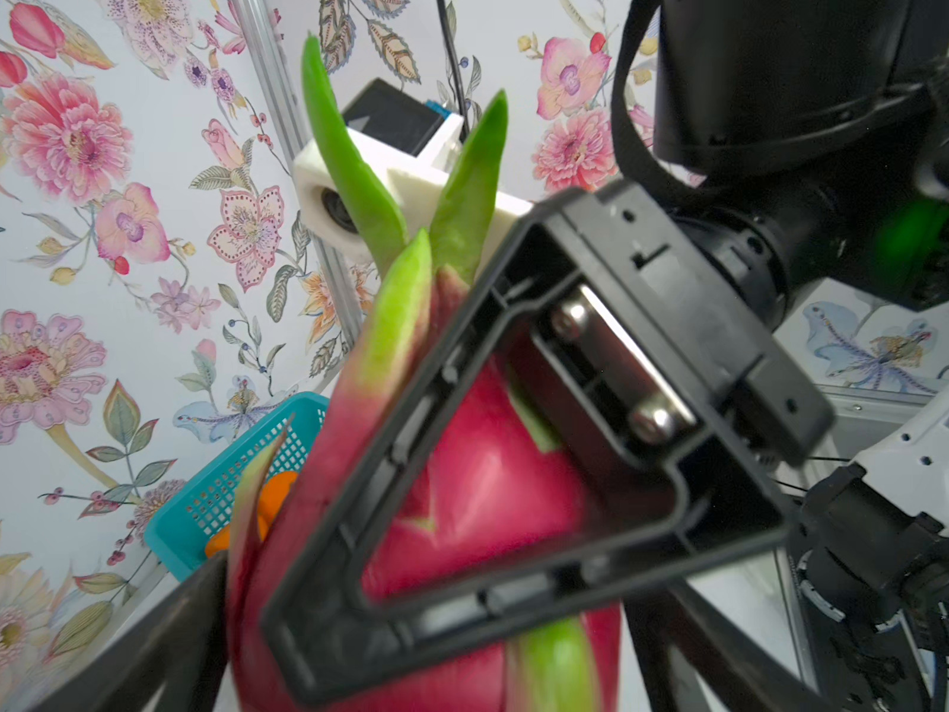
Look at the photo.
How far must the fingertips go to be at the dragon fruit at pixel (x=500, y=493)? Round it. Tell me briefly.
4 centimetres in a straight line.
